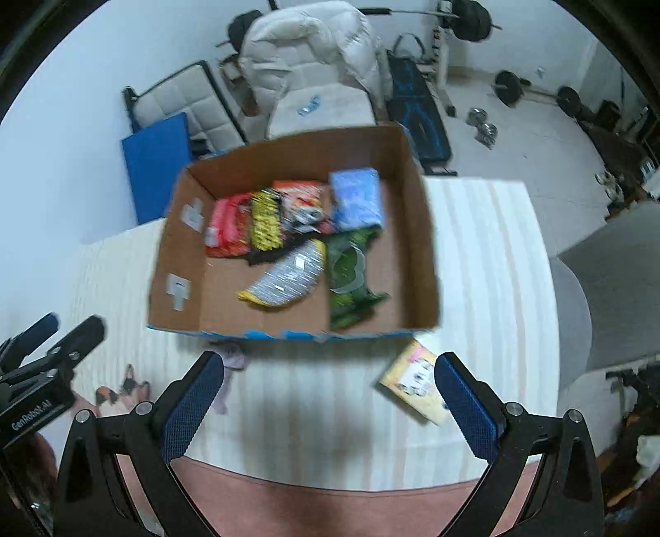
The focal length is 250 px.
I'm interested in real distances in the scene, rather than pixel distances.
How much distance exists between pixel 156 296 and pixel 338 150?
12.47 inches

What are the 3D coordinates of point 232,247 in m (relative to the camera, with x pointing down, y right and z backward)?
(-0.047, -0.144, -0.359)

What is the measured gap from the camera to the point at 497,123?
120.1cm

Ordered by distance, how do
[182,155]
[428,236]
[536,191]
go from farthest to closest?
[536,191] > [182,155] > [428,236]

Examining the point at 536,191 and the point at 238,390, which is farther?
the point at 536,191

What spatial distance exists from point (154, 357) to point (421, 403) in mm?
437

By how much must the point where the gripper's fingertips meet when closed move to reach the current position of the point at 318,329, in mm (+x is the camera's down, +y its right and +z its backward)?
(27, -14, -192)

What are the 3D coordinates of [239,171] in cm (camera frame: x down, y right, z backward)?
(-16.5, -13.7, -34.8)

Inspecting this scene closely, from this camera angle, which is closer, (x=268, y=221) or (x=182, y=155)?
(x=268, y=221)

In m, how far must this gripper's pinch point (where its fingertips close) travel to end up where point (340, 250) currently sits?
0.187

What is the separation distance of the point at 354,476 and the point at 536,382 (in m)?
0.285

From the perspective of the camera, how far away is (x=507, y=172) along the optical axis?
1.096 metres

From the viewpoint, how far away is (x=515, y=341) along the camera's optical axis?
271 mm

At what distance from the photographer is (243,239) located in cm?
35.7

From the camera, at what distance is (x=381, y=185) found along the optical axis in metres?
0.356

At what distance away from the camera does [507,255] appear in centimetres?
30.4

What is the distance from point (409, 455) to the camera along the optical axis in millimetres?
260

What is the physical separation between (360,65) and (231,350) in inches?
43.71

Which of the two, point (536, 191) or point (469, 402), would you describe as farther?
point (536, 191)

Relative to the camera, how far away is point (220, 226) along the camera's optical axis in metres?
0.358

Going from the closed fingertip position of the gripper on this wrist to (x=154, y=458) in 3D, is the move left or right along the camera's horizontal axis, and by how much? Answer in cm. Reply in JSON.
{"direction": "left", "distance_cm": 4.3}

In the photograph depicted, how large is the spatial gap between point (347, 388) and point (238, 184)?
347mm

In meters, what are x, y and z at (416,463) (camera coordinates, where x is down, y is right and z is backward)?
(0.240, 0.115, -0.254)

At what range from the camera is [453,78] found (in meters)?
1.369

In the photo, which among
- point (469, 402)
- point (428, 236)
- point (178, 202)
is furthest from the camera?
point (178, 202)

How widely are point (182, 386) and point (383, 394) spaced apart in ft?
0.899

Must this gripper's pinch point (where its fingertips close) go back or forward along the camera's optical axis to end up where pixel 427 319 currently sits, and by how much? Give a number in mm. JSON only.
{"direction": "forward", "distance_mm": 116}
